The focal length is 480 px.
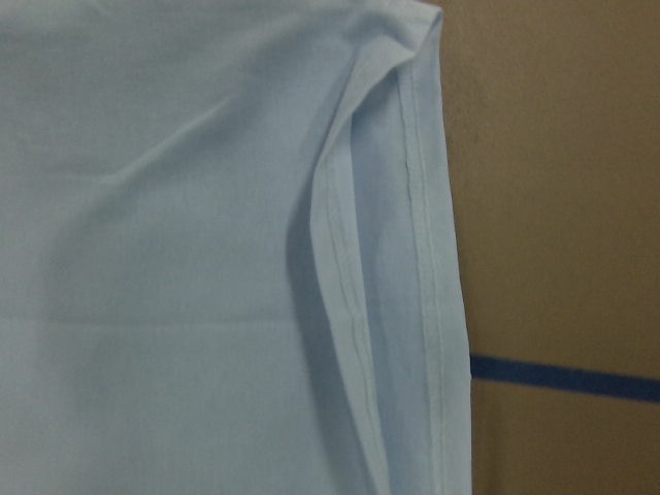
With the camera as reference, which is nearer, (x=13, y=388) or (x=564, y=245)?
(x=13, y=388)

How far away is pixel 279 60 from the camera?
222 millimetres

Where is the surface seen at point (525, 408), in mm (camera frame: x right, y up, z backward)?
(86, -72, -211)

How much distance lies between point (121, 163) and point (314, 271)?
9.9 cm

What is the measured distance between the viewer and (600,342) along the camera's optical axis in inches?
8.51

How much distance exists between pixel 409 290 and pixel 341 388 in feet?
0.171

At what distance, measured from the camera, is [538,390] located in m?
0.212

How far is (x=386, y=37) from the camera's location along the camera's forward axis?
22.6 centimetres

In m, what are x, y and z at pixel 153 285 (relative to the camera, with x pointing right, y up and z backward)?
(-0.077, -0.017, -0.207)

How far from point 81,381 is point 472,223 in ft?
0.604

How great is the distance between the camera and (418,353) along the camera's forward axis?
210mm

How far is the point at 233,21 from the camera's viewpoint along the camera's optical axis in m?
0.223

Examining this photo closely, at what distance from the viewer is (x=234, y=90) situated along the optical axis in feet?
0.718

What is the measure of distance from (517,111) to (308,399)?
0.165 m

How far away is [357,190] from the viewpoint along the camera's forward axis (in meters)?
0.217

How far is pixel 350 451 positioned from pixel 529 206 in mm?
137

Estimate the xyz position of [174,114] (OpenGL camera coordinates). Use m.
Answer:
(-0.071, 0.060, -0.217)

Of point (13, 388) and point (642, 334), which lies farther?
point (642, 334)

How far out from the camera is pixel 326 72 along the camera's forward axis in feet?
0.734

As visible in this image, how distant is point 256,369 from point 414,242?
89mm

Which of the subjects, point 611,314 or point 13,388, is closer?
point 13,388
